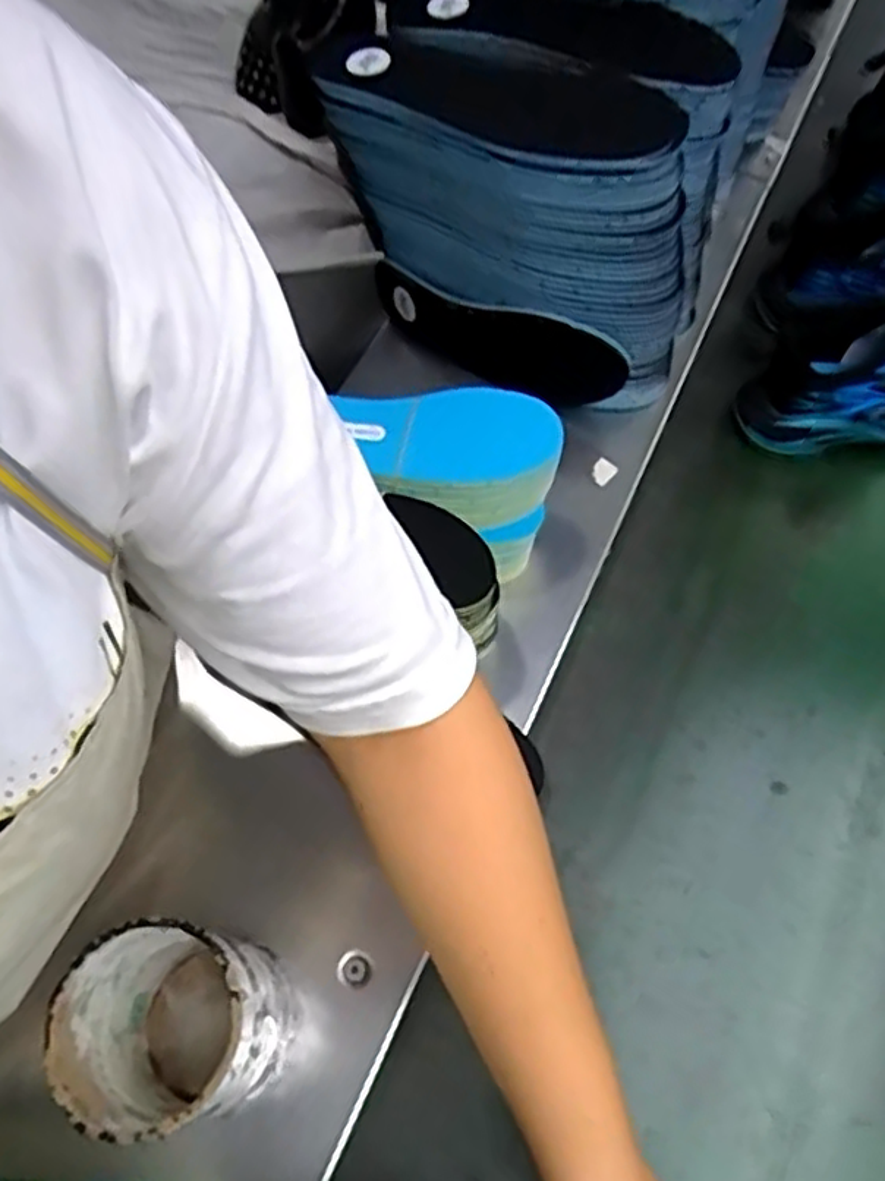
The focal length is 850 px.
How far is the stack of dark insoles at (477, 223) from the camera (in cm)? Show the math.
Opposite edges: (327, 133), (686, 133)
Physical span ≈ 24.9 cm
Span in pixels = 686 − 327 = 359 px
Distance = focal length × physical span ÷ span in pixels = 850 × 24.9 ÷ 359 = 59.0 cm
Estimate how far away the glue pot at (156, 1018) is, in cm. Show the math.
Opposite edges: (45, 1031), (297, 1031)
Physical span ≈ 11.9 cm
Span in pixels = 297 − 45 = 252 px
Distance = focal length × physical span ÷ span in pixels = 850 × 11.9 ÷ 252 = 40.1 cm
